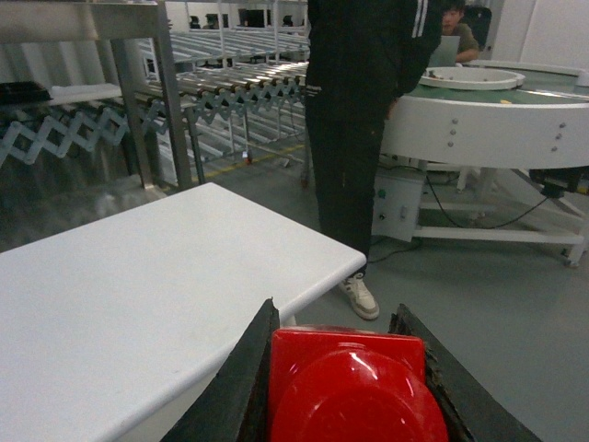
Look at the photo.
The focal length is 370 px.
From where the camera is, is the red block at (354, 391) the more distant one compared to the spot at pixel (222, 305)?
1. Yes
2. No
2

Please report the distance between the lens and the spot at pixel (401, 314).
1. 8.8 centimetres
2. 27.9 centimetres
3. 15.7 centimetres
1

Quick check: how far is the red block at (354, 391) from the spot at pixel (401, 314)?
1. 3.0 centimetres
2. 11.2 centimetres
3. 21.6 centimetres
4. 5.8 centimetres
1

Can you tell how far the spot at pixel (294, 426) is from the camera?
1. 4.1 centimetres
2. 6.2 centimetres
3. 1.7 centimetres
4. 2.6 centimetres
2

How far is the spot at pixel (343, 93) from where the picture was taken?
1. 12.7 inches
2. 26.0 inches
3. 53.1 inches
3

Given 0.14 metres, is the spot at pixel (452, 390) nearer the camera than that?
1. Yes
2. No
1

